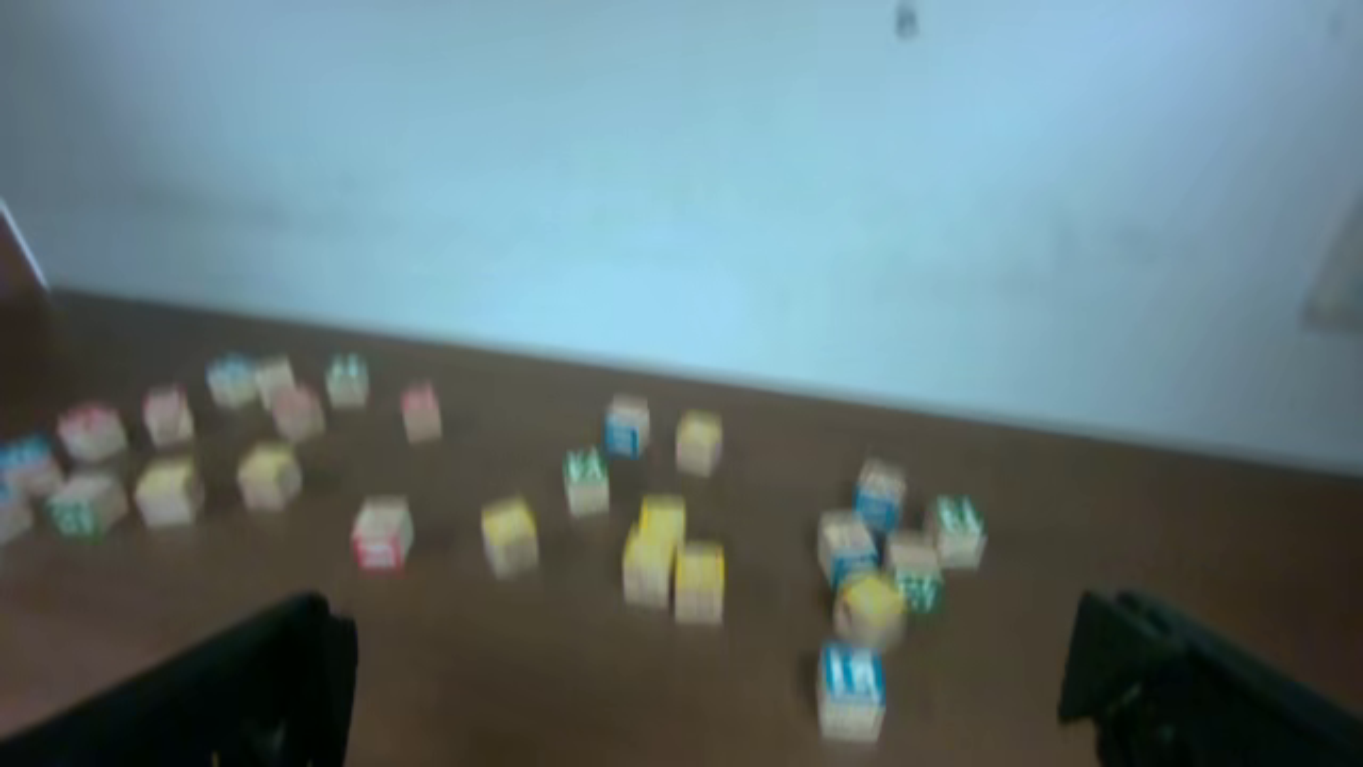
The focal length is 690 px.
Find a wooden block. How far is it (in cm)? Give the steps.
Position in the image: (92, 433)
Endpoints: (81, 406), (104, 459)
Apparent size = sqrt((104 - 81)^2 + (459 - 406)^2) = 58 px
Real size ≈ 5.0 cm
Depth = focal length * real size / apparent size = 690 * 5.0 / 58 = 59.5 cm
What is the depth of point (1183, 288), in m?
0.567
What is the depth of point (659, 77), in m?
0.596
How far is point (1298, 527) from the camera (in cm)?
53.5
